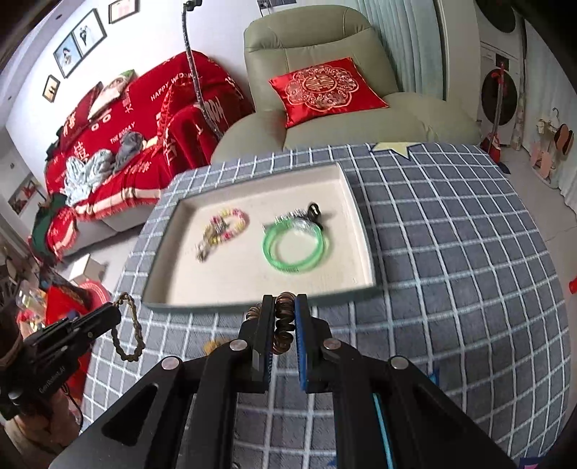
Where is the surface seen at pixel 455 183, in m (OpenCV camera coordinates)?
(0.289, -0.105, 0.276)

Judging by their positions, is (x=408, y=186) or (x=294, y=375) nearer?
(x=294, y=375)

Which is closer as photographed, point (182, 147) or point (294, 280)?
point (294, 280)

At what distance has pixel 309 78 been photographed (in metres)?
0.738

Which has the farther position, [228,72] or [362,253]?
[228,72]

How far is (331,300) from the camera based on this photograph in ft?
0.701

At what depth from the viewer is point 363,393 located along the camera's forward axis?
0.048 metres

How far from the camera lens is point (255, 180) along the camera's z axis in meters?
0.347

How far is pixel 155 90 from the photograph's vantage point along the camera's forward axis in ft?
3.472

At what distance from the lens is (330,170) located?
327mm

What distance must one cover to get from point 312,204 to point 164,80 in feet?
5.052

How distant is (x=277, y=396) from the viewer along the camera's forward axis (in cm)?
18.1

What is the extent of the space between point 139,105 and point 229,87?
2.267 feet

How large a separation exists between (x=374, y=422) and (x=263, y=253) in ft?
0.838

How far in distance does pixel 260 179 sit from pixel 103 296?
2.487ft

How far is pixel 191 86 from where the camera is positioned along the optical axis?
857 millimetres

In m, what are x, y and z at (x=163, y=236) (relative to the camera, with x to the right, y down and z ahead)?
(-0.193, -0.016, 0.325)
